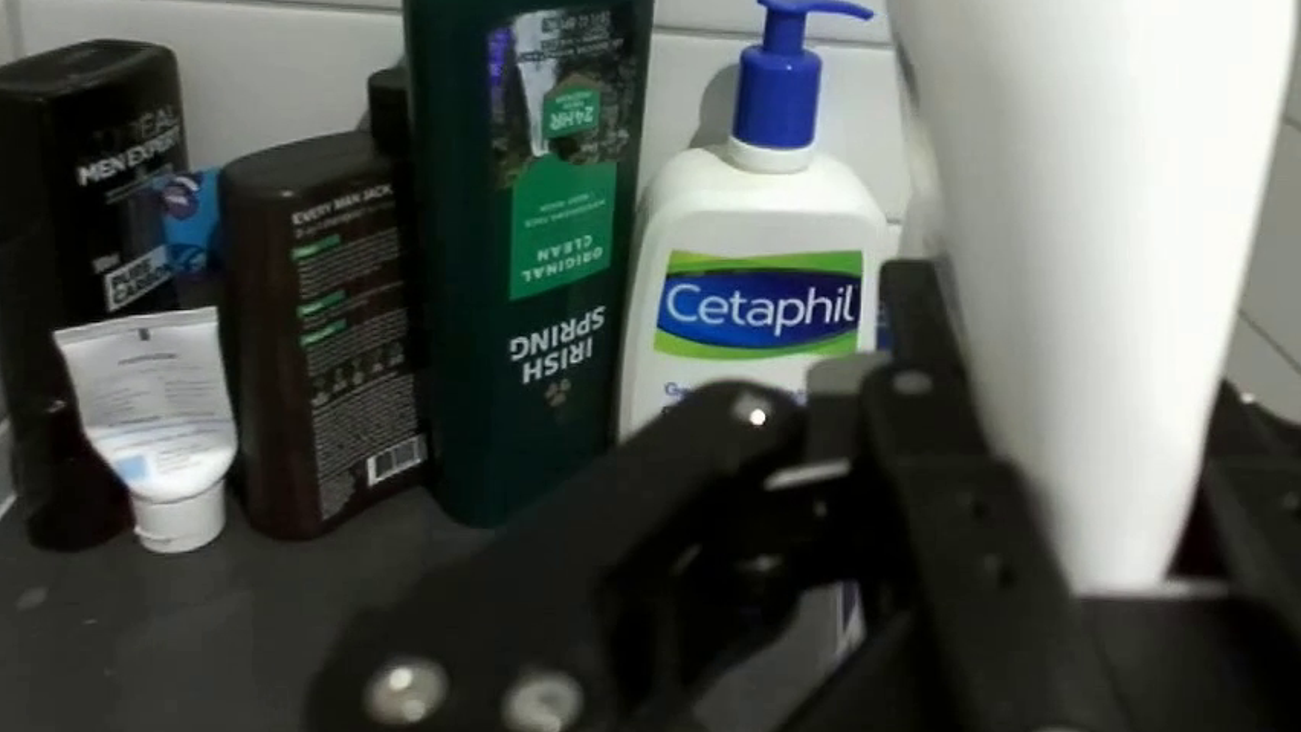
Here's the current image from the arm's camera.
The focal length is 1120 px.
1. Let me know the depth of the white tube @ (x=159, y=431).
39.1 cm
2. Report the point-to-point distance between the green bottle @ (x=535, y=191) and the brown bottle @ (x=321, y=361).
9.8 cm
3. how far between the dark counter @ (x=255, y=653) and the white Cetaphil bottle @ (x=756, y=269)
20.8 cm
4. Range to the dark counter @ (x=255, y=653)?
36.6 cm
